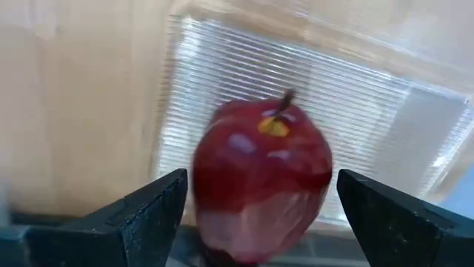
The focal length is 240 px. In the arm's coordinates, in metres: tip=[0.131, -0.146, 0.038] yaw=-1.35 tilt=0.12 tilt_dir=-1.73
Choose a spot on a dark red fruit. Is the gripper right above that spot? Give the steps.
Dark red fruit: pixel (261, 178)
Spot straight below the gripper: (261, 177)
Gap right in the picture ≈ -0.001 m
Gap up in the picture ≈ 0.003 m
Picture right, in the arm's axes = (cos(yaw), sin(yaw)) = (cos(-1.35), sin(-1.35)) = (0.219, -0.976)
Picture up, in the arm's axes = (-sin(yaw), cos(yaw)) = (0.976, 0.219)
Move = gap right × picture right + gap up × picture up = -0.001 × (0.219, -0.976) + 0.003 × (0.976, 0.219) = (0.003, 0.002) m
Target = tip + move = (0.131, -0.146) + (0.003, 0.002) = (0.134, -0.144) m
Length of the move = √(0.003² + 0.002²) = 0.004 m
Lined up (within 0.02 m)? 0.004 < 0.02, so yes
